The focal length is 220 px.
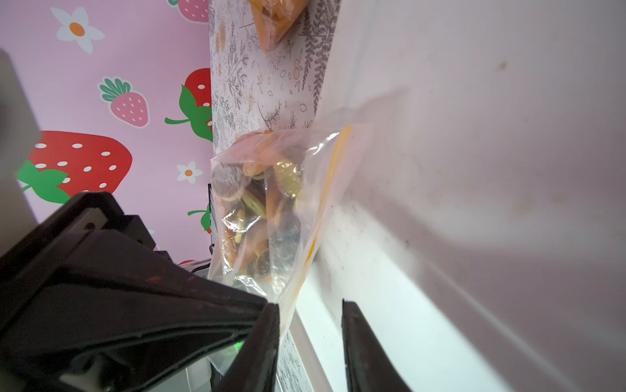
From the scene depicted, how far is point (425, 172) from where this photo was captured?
9.1cm

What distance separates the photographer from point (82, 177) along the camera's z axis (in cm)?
48.5

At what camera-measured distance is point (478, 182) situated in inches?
2.97

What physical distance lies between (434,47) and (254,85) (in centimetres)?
21.4

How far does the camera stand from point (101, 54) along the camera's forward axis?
0.41 metres

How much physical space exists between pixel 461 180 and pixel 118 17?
1.942 feet

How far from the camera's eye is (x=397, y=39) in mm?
94

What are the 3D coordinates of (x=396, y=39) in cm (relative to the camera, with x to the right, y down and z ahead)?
(3.8, -6.1, 9.4)

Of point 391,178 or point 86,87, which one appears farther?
point 86,87

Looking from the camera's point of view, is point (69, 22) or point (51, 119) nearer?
point (69, 22)

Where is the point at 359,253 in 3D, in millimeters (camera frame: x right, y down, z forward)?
(30, 34, 130)

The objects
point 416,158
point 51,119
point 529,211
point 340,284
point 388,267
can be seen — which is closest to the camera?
point 529,211

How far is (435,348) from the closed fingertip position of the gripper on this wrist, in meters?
0.06

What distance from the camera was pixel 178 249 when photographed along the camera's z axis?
695 mm

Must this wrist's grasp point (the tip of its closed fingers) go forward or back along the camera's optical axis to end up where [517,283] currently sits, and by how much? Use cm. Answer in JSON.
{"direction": "back", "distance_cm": 2.5}

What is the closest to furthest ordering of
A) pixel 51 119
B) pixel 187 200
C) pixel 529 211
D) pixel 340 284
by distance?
pixel 529 211 < pixel 340 284 < pixel 51 119 < pixel 187 200

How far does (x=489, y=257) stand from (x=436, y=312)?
3.4 centimetres

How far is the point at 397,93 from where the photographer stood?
0.316 ft

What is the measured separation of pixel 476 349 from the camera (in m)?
0.08

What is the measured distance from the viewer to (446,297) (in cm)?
9.0

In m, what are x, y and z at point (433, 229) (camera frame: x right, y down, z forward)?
(0.052, 0.014, 0.091)

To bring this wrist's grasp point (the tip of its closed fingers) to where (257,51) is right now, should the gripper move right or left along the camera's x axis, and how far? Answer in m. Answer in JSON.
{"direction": "left", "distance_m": 0.055}

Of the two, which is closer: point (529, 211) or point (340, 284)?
point (529, 211)

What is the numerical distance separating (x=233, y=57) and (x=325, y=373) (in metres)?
0.36

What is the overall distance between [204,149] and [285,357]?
0.50 metres

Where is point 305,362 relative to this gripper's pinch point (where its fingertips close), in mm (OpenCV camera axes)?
(-4, 88, 97)
